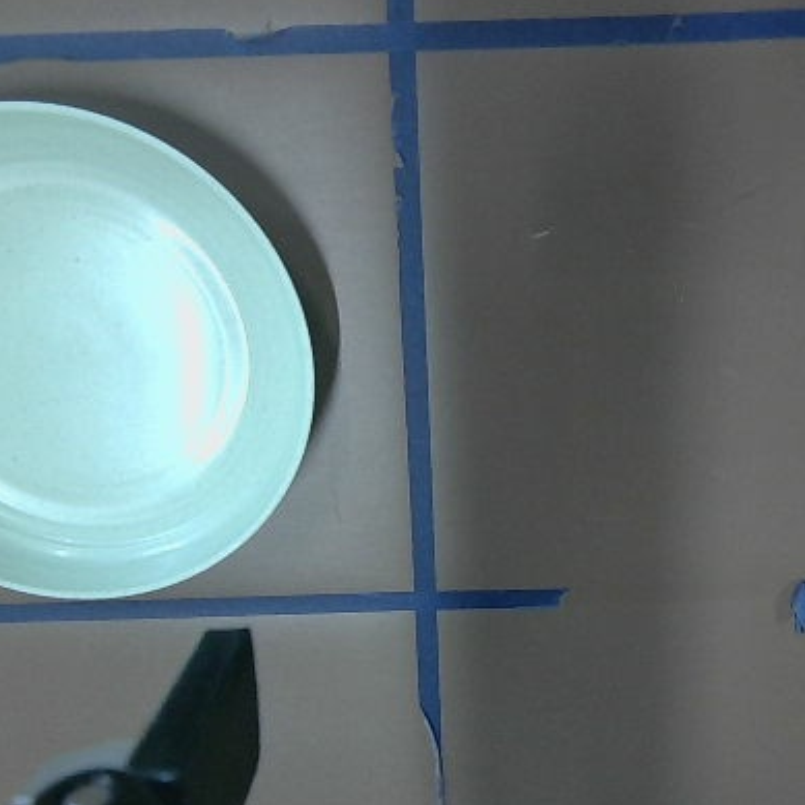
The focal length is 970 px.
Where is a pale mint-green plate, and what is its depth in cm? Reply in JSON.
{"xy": [54, 367], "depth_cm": 38.9}
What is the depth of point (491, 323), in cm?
38.9
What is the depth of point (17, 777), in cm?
47.0
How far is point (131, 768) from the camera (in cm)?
10.9
